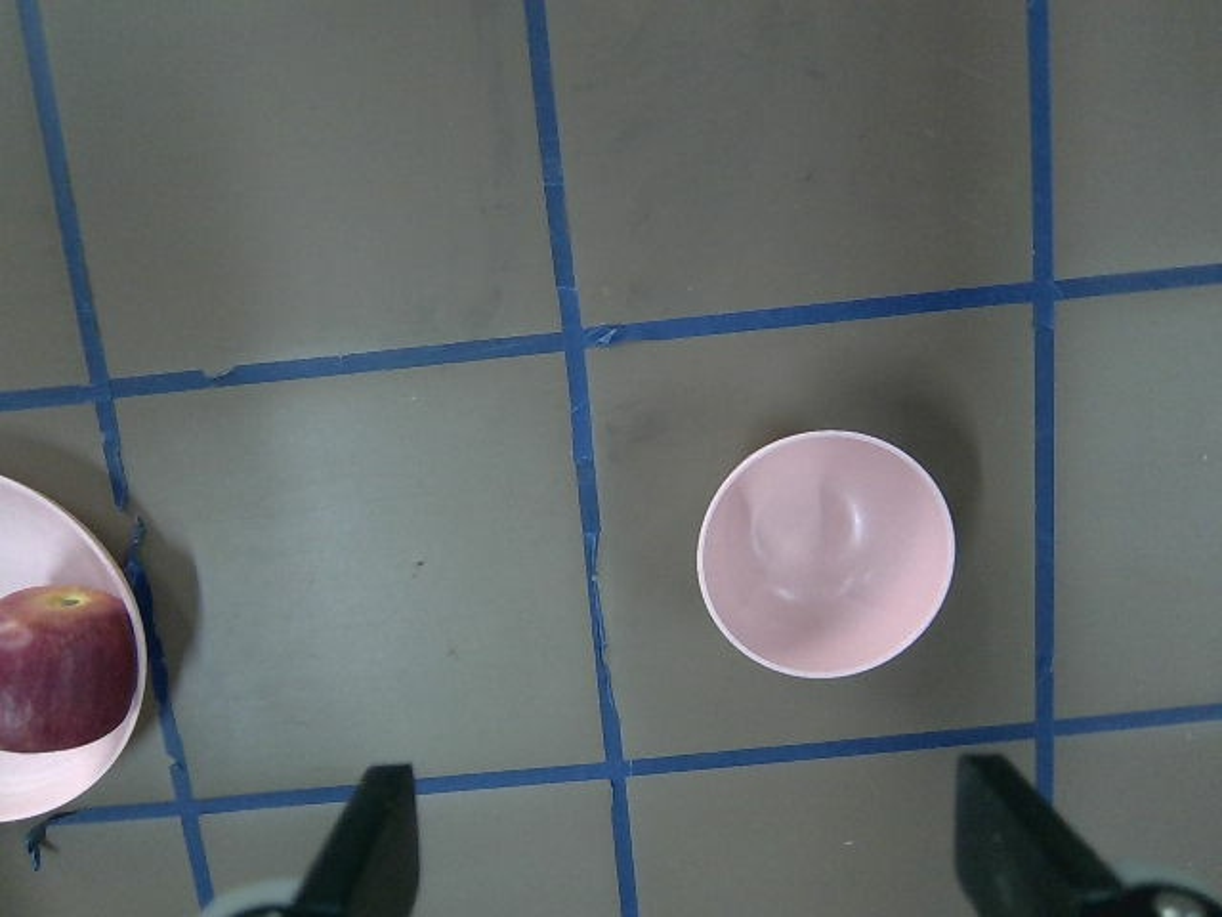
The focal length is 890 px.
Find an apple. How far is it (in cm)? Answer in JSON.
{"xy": [69, 663], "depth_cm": 41.0}
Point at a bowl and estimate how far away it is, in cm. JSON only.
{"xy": [825, 553], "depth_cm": 46.2}
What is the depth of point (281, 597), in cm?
47.4
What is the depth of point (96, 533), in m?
0.467
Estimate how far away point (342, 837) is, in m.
0.121
